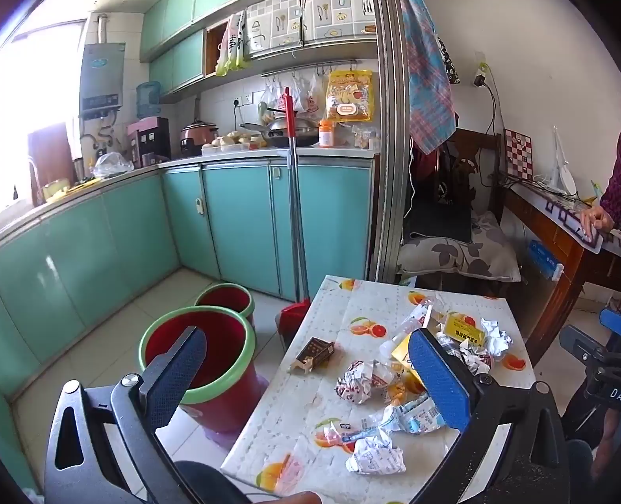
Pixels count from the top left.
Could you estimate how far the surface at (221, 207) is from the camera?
116.2 cm
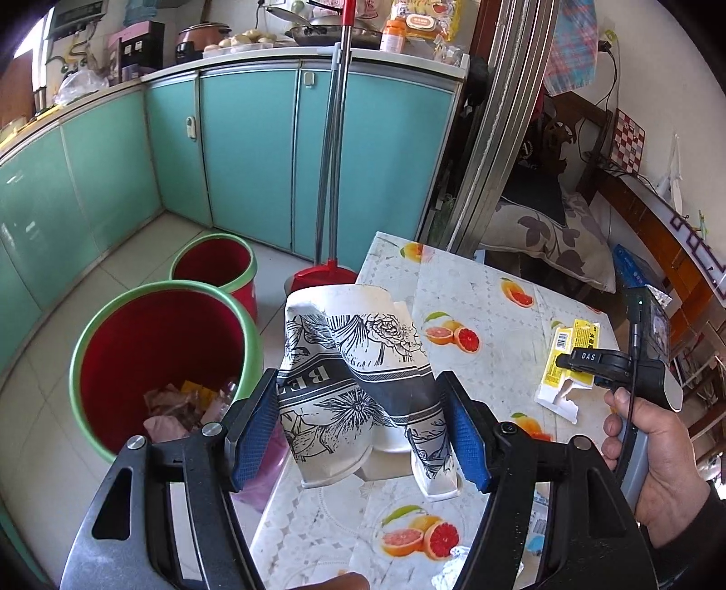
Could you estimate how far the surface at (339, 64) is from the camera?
42.7 cm
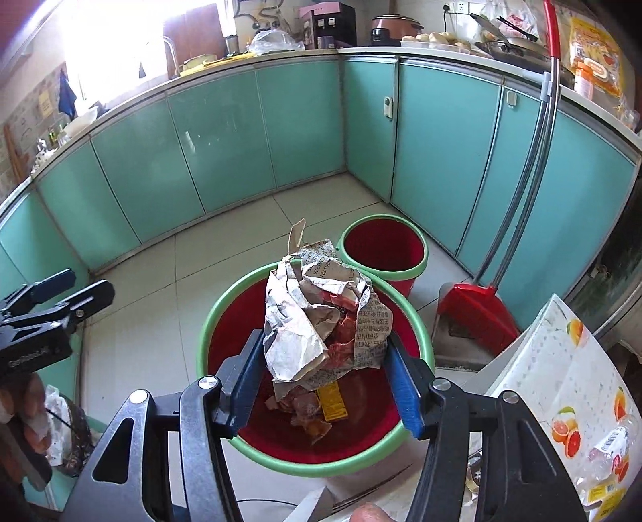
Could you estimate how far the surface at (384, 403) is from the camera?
33.3 cm
